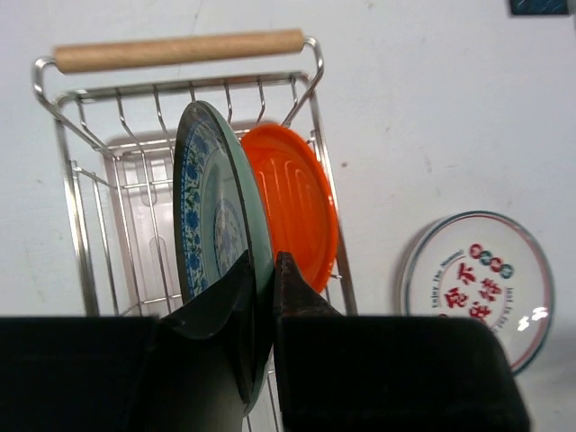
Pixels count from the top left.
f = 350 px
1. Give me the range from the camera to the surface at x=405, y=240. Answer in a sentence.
In this image, the depth of the surface at x=405, y=240 is roughly 16.7 inches.
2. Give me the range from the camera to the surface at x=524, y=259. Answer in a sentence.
In this image, the depth of the surface at x=524, y=259 is roughly 16.8 inches.
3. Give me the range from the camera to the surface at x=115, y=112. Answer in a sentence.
In this image, the depth of the surface at x=115, y=112 is roughly 14.4 inches.
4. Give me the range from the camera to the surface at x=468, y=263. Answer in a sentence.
In this image, the depth of the surface at x=468, y=263 is roughly 16.6 inches.
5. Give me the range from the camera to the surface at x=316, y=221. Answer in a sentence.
In this image, the depth of the surface at x=316, y=221 is roughly 9.8 inches.
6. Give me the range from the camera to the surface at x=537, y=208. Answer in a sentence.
In this image, the depth of the surface at x=537, y=208 is roughly 18.4 inches.
